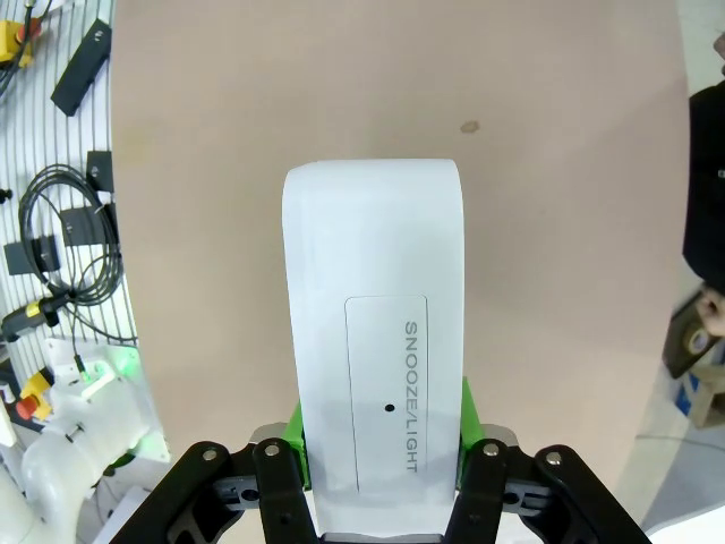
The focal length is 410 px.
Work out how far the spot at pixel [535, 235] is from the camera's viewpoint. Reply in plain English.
Roughly 35.2 cm from the viewpoint.
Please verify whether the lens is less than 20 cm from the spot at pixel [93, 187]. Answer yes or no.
No
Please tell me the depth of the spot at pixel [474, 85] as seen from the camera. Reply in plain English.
Maybe 32.0 cm.
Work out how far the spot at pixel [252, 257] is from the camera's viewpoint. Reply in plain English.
38.3 cm.
